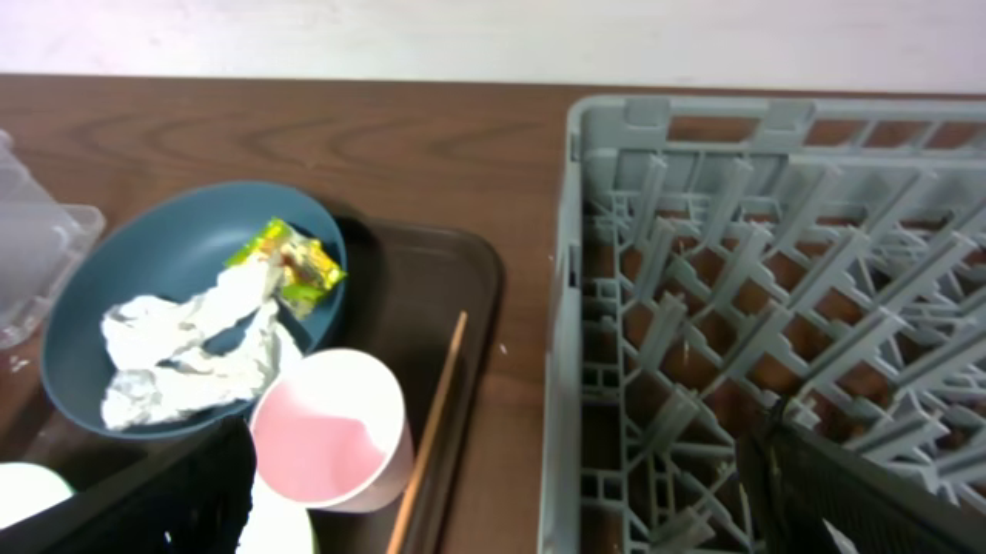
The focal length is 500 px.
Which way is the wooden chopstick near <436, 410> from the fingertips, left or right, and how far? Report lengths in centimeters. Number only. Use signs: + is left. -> 3.4
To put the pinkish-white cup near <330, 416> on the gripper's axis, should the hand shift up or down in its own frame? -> down
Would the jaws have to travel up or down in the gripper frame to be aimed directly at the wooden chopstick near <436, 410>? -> down
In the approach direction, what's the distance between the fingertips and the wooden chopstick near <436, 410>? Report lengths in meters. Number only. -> 0.184
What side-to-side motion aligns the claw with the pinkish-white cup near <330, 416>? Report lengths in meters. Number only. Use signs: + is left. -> 0.092
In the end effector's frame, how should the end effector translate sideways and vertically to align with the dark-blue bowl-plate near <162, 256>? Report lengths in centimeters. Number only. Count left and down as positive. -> 25.7, 7.7
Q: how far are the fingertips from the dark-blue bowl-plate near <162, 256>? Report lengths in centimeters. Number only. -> 39.1
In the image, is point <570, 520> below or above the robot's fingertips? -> below
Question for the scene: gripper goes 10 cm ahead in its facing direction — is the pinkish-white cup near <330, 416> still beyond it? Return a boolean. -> true
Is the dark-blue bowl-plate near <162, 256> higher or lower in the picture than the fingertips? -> higher
